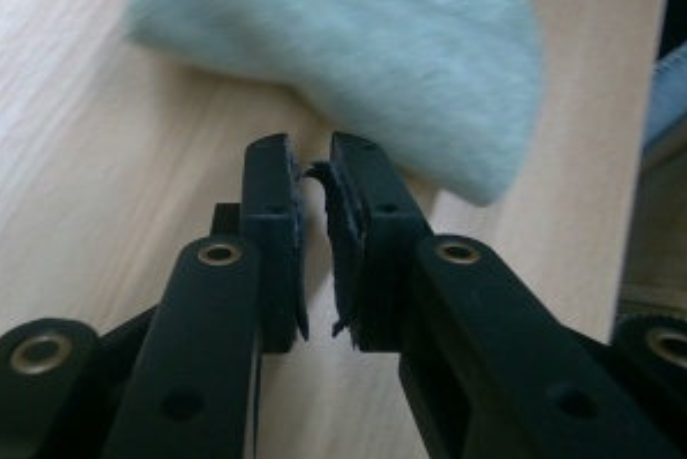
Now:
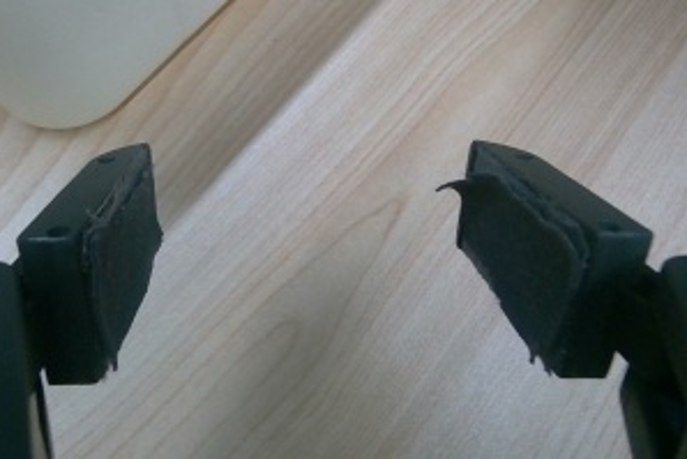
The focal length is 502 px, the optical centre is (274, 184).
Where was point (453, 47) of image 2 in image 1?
[17, 136]
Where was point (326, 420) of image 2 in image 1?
out of view
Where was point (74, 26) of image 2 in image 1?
out of view
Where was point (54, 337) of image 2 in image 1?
on the gripper
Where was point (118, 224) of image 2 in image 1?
on the gripper
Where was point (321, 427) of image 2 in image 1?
out of view
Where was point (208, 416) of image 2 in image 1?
out of view
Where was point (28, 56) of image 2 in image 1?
out of view
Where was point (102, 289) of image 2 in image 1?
on the gripper
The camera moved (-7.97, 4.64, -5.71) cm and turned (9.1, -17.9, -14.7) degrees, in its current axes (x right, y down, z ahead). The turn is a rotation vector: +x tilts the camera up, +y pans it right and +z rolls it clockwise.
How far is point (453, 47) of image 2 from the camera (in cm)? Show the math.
Match in image 1: (17, 136)
Lens distortion: small
With the camera's turn undone = (17, 136) rotated by (-9.1, 17.9, 14.7) degrees = (201, 178)
Disparity in x = 201 − 453 = -252 px
Pixels from centre = 201 − 274 = -73 px
Depth = (focal length × move right − pixels from centre × move ahead) / disparity = (502 × (-7.97) − (-73) × (-5.71)) / (-252) = (-4000.94 − 416.83) / (-252) = -4417.77 / (-252) = 17.5 cm
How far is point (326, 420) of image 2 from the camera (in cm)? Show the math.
Match in image 1: out of view, so can't triangulate
Depth ≈ 13.2 cm
